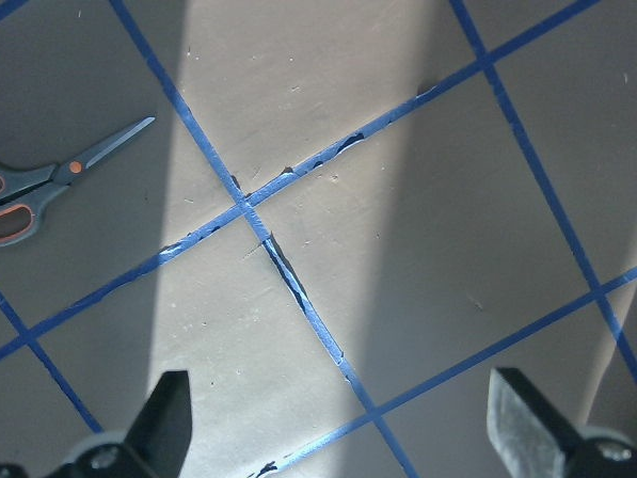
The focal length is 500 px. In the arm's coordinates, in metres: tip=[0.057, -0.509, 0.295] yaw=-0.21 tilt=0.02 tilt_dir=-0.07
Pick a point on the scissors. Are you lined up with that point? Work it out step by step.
Scissors: pixel (16, 196)
Going straight down, the gripper lands at: (318, 232)
Gap right in the picture ≈ -0.259 m
Gap up in the picture ≈ 0.036 m
Picture right, in the arm's axes = (cos(yaw), sin(yaw)) = (cos(-0.21), sin(-0.21)) = (0.978, -0.208)
Picture up, in the arm's axes = (-sin(yaw), cos(yaw)) = (0.208, 0.978)
Move = gap right * picture right + gap up * picture up = -0.259 * (0.978, -0.208) + 0.036 * (0.208, 0.978) = (-0.246, 0.089) m
Target = tip + move = (0.057, -0.509) + (-0.246, 0.089) = (-0.189, -0.420) m
Length of the move = sqrt((-0.246)^2 + 0.089^2) = 0.262 m
Lined up (within 0.02 m)? 0.262 >= 0.02, so no
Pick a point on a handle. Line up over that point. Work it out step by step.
Handle: pixel (0, 226)
Going straight down, the gripper lands at: (318, 232)
Gap right in the picture ≈ -0.278 m
Gap up in the picture ≈ 0.010 m
Picture right, in the arm's axes = (cos(yaw), sin(yaw)) = (cos(-0.21), sin(-0.21)) = (0.978, -0.208)
Picture up, in the arm's axes = (-sin(yaw), cos(yaw)) = (0.208, 0.978)
Move = gap right * picture right + gap up * picture up = -0.278 * (0.978, -0.208) + 0.010 * (0.208, 0.978) = (-0.270, 0.068) m
Target = tip + move = (0.057, -0.509) + (-0.270, 0.068) = (-0.213, -0.441) m
Length of the move = sqrt((-0.270)^2 + 0.068^2) = 0.278 m
Lined up before moving (within 0.02 m)? 0.278 >= 0.02, so no
